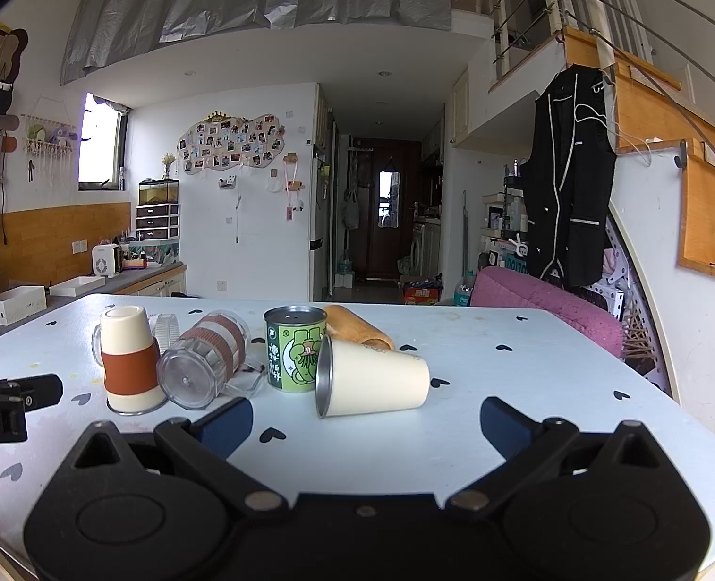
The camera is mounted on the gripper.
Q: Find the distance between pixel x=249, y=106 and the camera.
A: 2.39 m
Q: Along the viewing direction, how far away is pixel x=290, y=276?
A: 2.67 m
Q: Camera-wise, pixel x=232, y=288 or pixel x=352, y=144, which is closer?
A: pixel x=232, y=288
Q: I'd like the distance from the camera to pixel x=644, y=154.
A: 0.53 m
